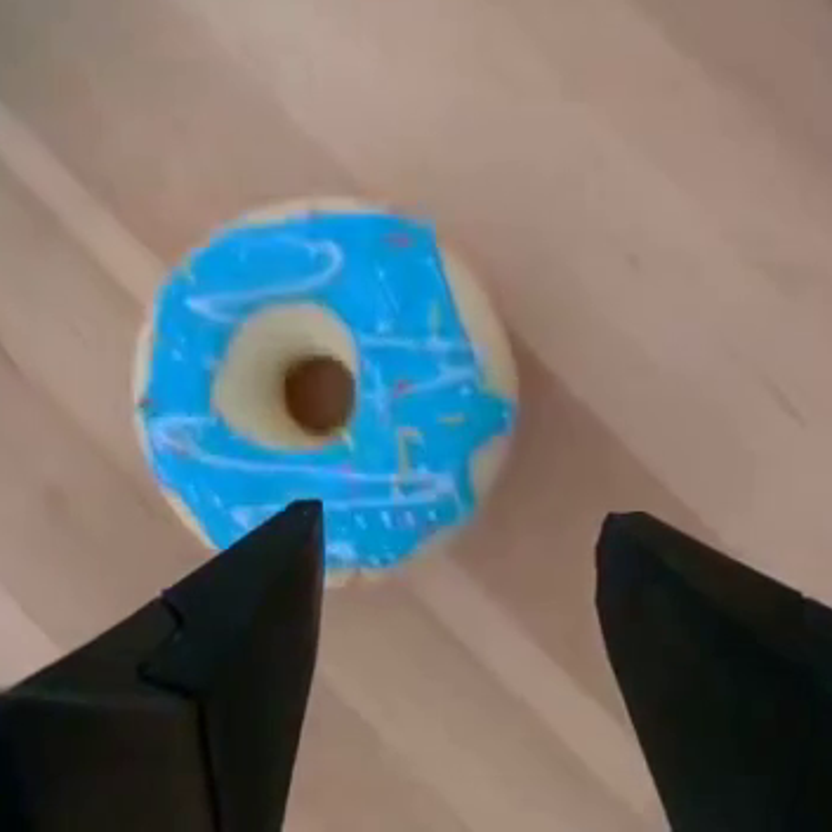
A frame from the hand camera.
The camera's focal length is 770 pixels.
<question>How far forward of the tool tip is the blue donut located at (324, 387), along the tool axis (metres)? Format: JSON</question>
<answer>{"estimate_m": 0.061}</answer>
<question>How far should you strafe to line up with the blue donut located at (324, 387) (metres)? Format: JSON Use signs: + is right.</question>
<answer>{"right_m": -0.026}</answer>
